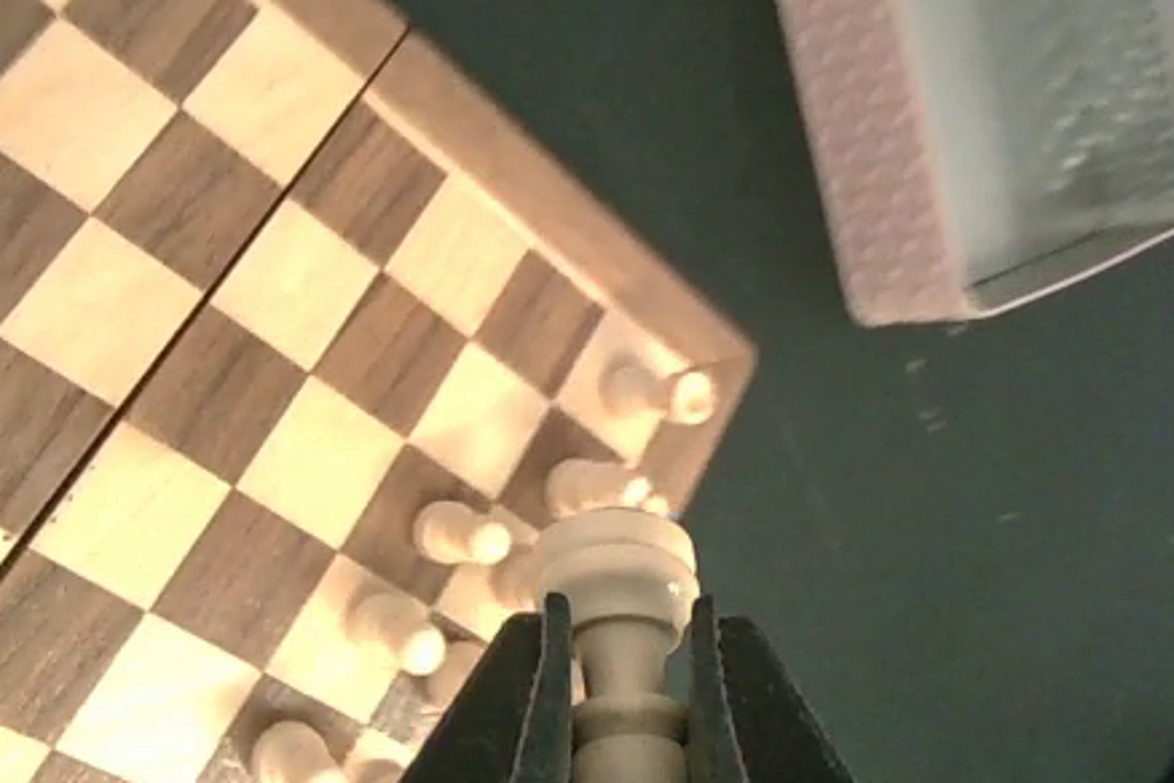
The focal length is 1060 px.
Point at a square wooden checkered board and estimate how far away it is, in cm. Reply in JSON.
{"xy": [151, 309], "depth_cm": 22.5}
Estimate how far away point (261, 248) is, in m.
0.240
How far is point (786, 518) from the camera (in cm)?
36.5
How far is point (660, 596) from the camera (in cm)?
9.6
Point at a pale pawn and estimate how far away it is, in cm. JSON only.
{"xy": [454, 537], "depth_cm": 25.5}
